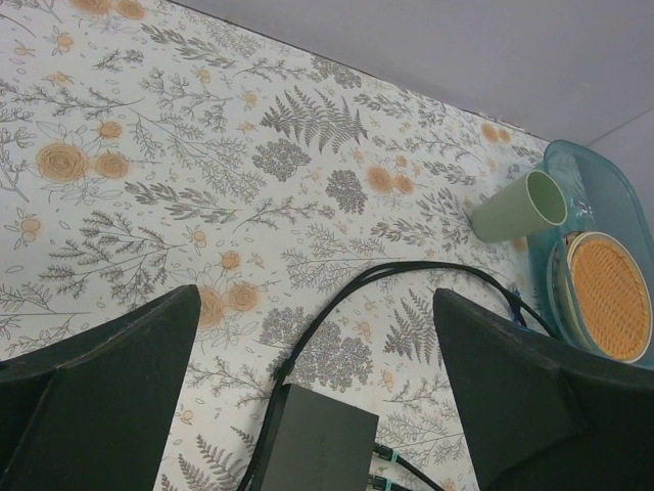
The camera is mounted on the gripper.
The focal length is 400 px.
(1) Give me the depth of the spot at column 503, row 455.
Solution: approx. 9.5cm
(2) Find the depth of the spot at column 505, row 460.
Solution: approx. 9.4cm
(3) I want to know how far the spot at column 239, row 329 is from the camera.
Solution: approx. 38.2cm
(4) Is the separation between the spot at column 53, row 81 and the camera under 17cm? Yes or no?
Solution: no
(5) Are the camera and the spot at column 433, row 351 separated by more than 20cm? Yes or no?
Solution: yes
